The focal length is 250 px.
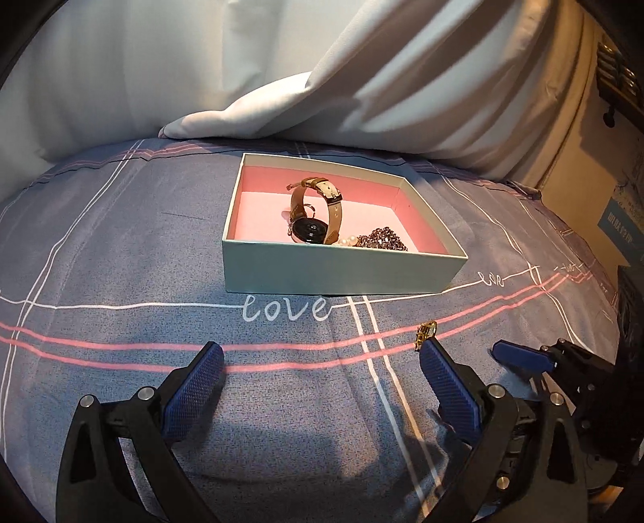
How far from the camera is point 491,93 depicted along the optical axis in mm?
299

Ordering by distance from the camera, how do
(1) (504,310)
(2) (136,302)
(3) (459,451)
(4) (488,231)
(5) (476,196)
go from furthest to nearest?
(5) (476,196) > (4) (488,231) > (1) (504,310) > (2) (136,302) > (3) (459,451)

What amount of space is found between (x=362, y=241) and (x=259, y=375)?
0.157 m

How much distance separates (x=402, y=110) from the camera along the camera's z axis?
0.319 meters

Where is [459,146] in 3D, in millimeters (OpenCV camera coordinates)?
(304, -275, 435)

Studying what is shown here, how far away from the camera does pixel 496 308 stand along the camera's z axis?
20.9 cm

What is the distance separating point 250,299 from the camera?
0.166 meters

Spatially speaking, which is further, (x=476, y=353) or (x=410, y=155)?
(x=410, y=155)

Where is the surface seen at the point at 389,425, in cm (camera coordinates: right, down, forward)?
(4.0, 9.3, 12.4)

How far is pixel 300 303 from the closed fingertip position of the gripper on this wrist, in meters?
0.049

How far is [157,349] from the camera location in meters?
0.120

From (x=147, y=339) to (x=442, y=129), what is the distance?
21.22 inches

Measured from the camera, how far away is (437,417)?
13.0 cm

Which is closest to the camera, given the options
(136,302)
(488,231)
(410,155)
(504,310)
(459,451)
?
(459,451)

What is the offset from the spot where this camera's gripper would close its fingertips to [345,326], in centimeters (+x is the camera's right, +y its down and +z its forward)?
(1.7, 0.5, 4.4)

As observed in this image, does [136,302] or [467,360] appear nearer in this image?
[136,302]

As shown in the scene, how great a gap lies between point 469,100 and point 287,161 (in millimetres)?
370

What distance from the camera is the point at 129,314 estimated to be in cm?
13.0

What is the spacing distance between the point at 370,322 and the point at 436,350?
86 mm

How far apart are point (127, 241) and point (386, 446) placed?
25.6 cm

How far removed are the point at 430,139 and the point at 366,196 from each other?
258 millimetres

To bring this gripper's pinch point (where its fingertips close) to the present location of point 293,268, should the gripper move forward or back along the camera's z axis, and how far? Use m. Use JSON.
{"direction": "forward", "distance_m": 0.030}

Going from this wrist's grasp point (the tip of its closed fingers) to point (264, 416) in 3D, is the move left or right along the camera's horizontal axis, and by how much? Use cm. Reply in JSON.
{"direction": "left", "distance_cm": 3.0}

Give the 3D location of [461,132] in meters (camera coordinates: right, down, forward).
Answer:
(0.295, -0.292, 0.400)

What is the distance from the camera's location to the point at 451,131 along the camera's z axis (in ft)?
1.292

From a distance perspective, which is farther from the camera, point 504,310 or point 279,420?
point 504,310

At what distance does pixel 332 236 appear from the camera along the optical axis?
0.711 ft
